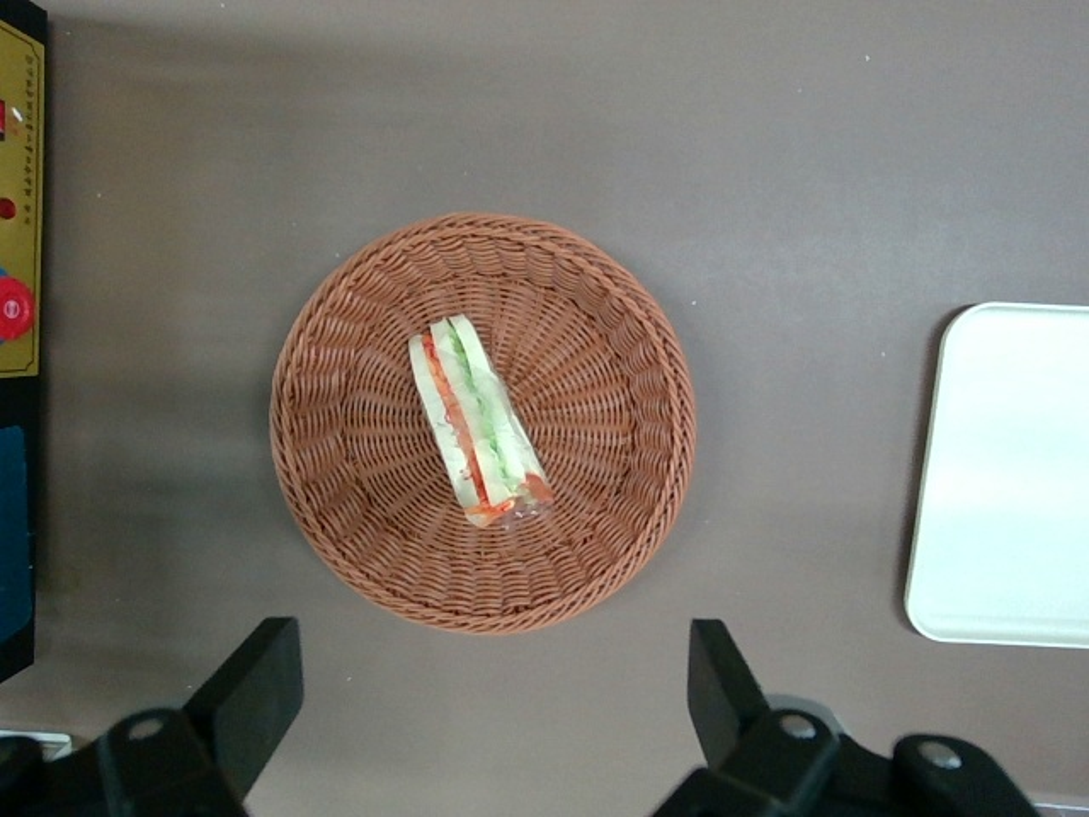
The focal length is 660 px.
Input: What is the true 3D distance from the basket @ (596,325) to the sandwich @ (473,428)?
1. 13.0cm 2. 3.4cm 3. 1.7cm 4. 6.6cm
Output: 1
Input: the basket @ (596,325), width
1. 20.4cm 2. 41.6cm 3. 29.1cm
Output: 3
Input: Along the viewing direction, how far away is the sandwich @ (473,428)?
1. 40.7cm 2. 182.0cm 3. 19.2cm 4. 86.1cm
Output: 1
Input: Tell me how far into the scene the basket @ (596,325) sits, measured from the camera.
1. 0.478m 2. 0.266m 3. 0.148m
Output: 1
